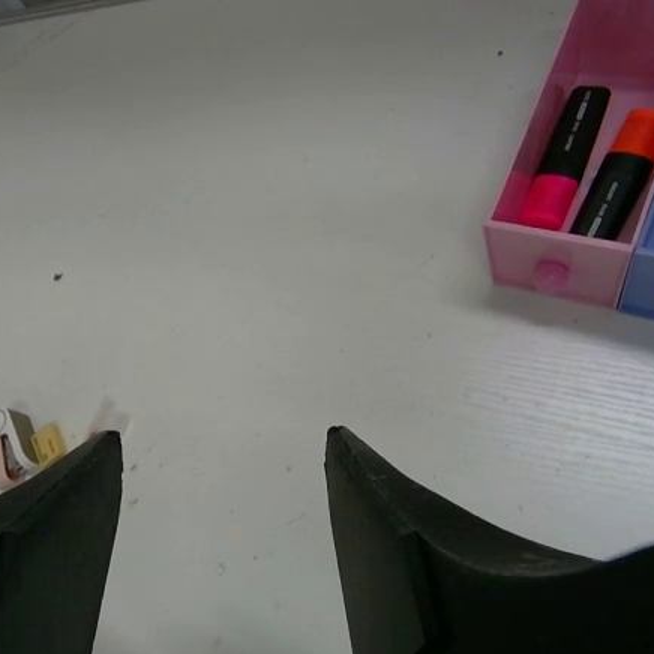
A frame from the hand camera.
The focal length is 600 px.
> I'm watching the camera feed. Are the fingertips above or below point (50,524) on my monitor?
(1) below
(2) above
2
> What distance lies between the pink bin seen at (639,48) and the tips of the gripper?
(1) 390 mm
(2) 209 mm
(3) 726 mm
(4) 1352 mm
1
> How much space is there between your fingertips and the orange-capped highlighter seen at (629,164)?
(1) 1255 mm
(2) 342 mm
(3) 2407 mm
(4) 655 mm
2
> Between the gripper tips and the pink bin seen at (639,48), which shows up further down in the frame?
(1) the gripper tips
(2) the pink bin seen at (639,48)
1
